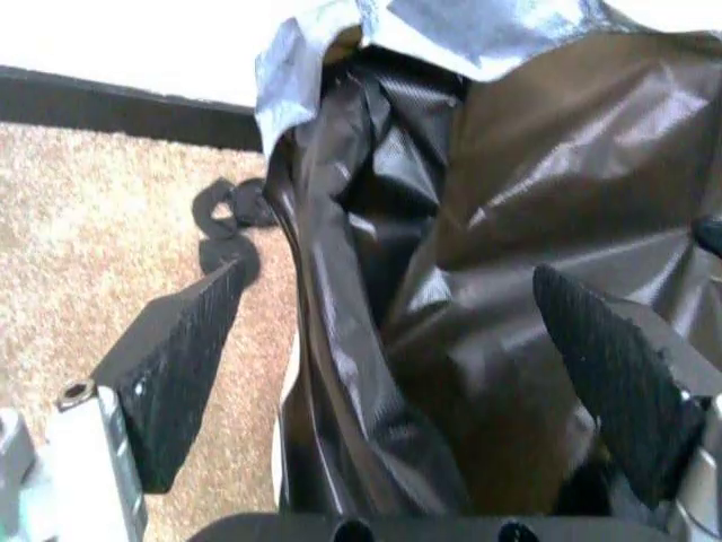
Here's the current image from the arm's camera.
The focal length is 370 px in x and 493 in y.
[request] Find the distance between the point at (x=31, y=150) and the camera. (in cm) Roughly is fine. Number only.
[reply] 38
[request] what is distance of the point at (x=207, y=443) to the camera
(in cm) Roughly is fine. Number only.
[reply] 33
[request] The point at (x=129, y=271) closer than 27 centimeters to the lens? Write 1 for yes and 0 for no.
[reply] 0
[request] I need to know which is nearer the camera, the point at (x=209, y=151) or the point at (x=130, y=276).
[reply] point at (x=130, y=276)
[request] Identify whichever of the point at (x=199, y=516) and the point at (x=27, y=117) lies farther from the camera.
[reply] point at (x=27, y=117)
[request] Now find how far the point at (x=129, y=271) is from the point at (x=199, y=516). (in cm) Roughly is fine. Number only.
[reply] 19
